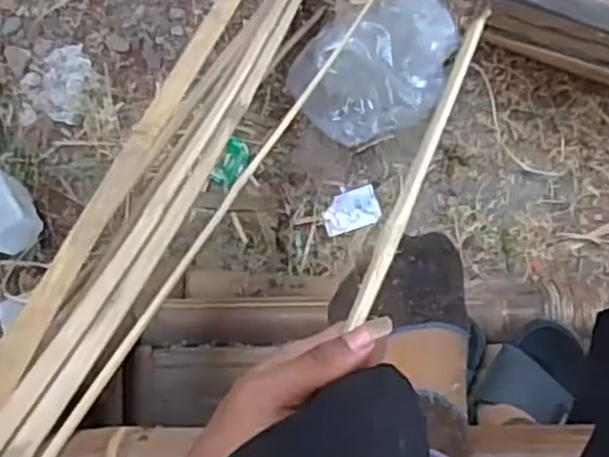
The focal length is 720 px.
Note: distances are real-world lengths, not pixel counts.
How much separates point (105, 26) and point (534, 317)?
837 millimetres

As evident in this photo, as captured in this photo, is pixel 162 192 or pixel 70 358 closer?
pixel 70 358

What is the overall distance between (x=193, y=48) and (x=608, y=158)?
2.178 feet

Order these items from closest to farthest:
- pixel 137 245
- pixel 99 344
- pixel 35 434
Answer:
1. pixel 35 434
2. pixel 99 344
3. pixel 137 245

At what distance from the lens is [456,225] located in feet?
3.629

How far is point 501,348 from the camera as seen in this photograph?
839 millimetres

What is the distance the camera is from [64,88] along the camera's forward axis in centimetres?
123.6

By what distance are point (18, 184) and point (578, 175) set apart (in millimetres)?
898

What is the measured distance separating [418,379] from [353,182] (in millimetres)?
744

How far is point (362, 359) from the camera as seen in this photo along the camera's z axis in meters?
0.319

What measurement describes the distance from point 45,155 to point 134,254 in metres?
0.672

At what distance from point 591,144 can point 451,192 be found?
0.225 metres

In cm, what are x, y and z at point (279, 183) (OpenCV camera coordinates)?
(-3.9, -7.2, 115.5)

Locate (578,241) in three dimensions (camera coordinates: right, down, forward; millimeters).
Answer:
(421, 20, 1086)

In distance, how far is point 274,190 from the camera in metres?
1.157

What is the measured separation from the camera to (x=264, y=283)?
102.6 cm

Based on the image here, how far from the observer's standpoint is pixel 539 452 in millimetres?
455

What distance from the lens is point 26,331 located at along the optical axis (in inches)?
22.30

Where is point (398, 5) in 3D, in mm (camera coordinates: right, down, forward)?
(142, -335, 1058)

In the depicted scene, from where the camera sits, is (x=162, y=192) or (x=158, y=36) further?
(x=158, y=36)

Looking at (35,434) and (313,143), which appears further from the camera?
(313,143)

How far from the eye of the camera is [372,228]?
3.701ft

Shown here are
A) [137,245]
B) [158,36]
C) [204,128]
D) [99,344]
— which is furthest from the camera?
[158,36]
